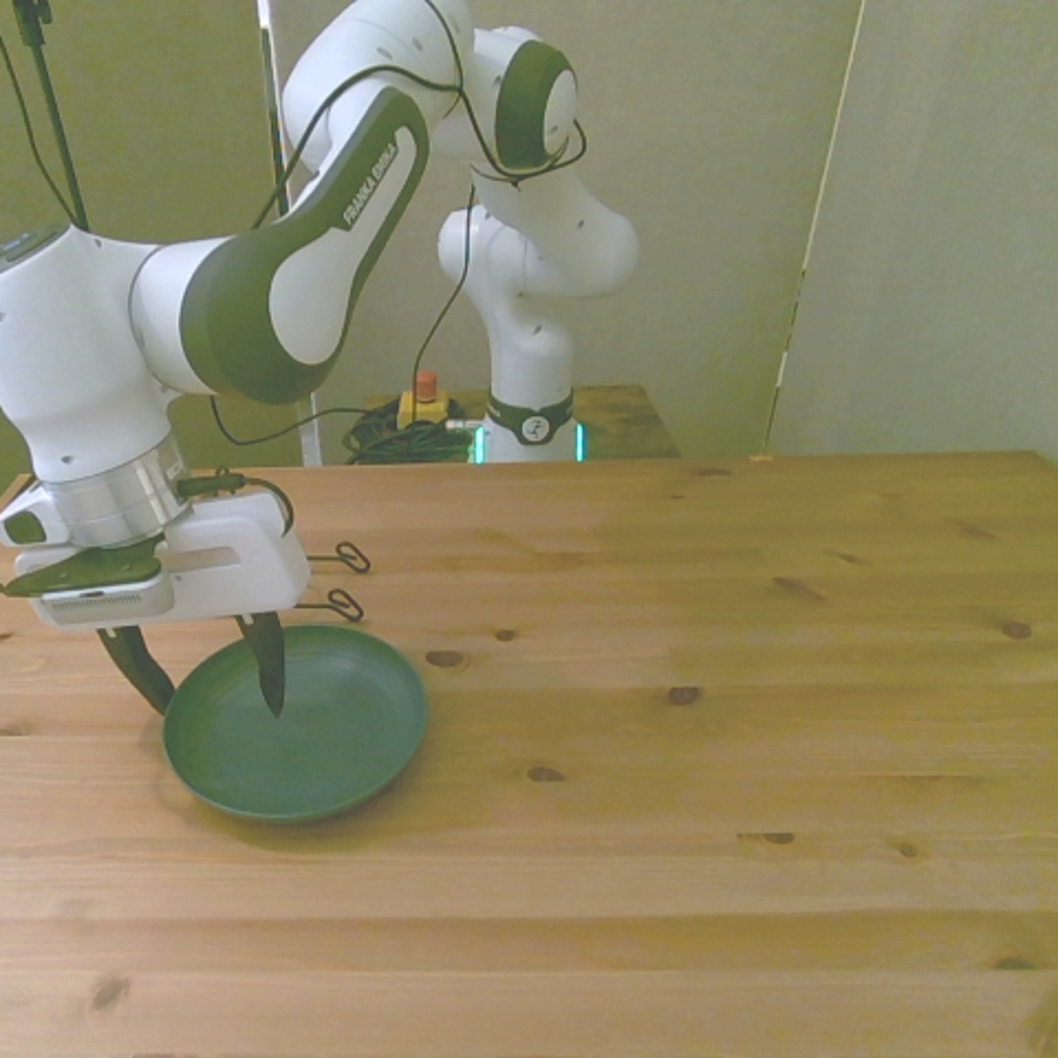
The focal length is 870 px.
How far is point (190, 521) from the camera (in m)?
0.54
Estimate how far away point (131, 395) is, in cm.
51.0
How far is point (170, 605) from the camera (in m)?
0.58
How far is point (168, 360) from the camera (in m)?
0.52
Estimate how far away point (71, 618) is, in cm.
60.4
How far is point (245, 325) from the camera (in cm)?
47.4
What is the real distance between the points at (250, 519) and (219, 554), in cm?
3.8
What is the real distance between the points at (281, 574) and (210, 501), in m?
0.06
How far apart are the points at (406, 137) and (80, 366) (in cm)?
27.1
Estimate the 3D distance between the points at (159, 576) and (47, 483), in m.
0.09
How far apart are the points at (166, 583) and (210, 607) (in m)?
0.03
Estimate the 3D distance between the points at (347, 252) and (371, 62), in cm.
17.6
